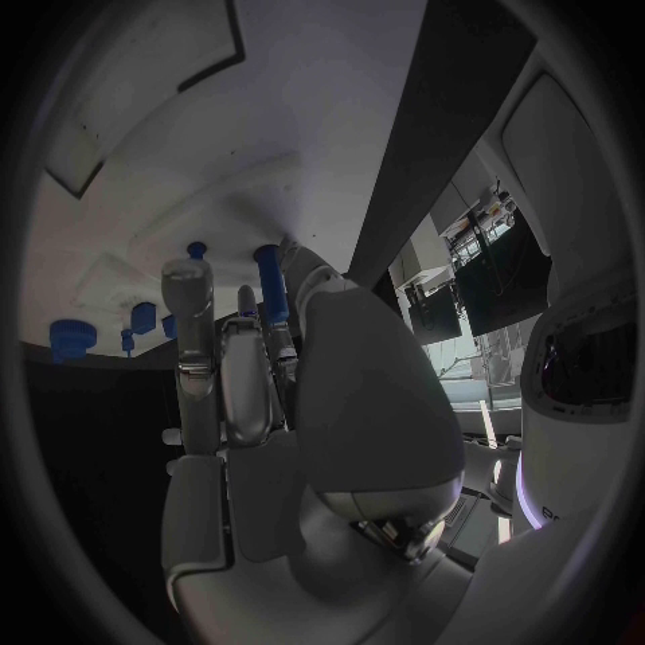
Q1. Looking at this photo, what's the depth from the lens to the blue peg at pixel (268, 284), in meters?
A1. 0.116

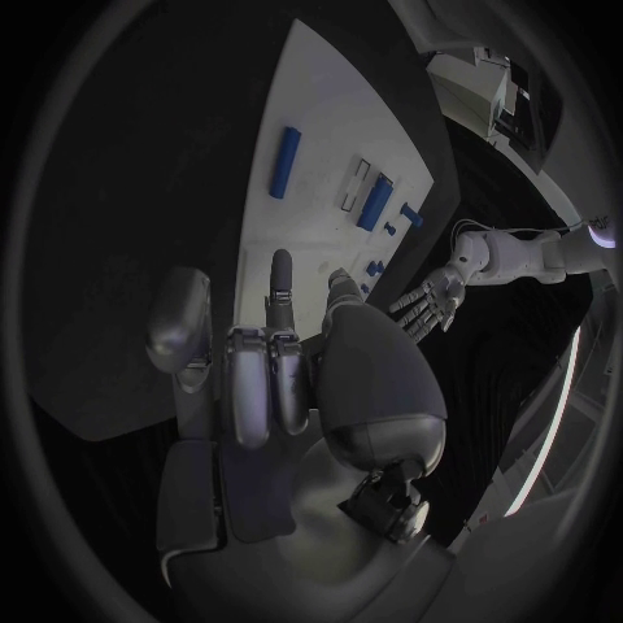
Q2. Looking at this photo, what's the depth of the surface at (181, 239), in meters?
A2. 0.127

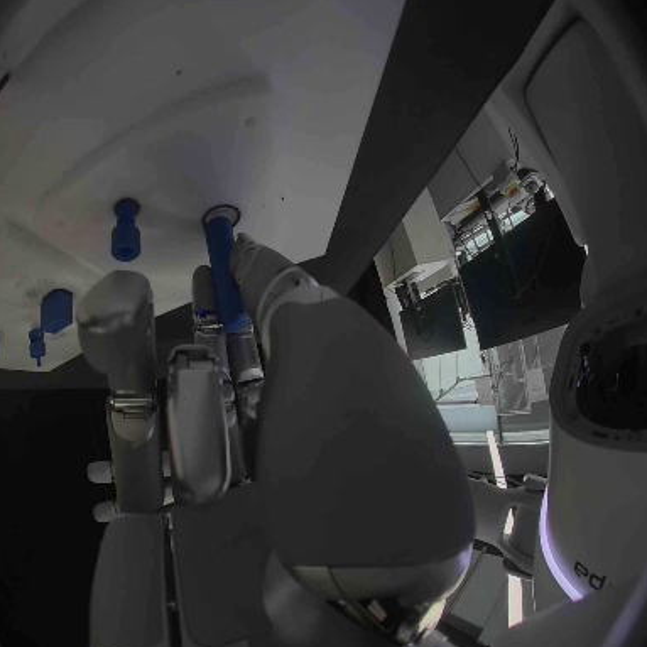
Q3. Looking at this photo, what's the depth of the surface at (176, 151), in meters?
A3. 0.067

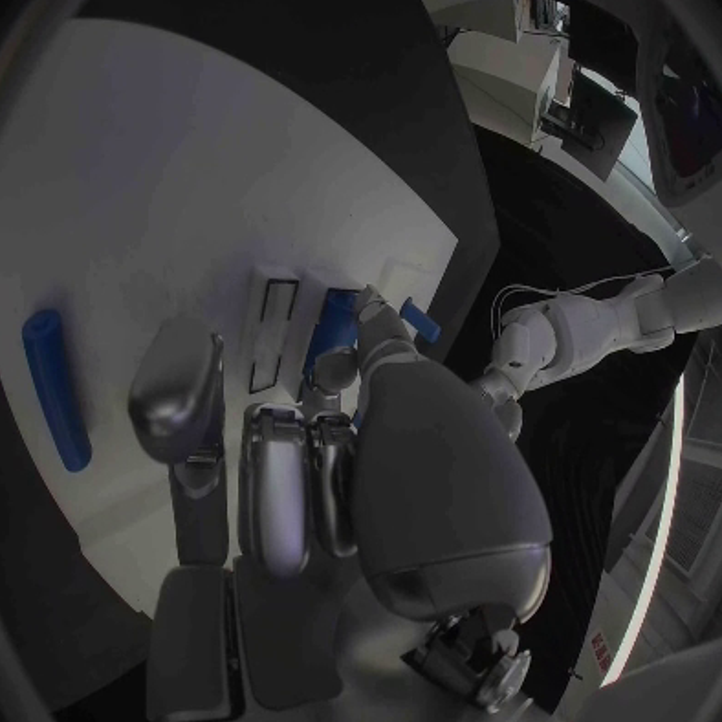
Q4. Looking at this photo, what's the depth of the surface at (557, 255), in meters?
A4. 0.900

